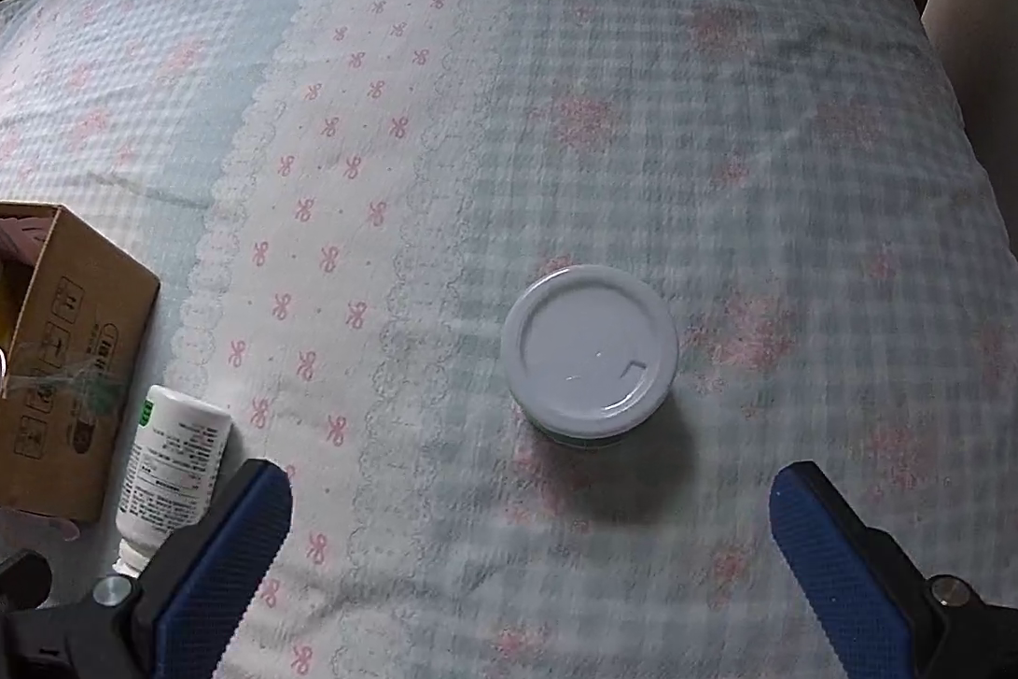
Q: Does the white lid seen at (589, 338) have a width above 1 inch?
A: Yes.
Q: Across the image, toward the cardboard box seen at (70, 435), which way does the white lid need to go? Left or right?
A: Left.
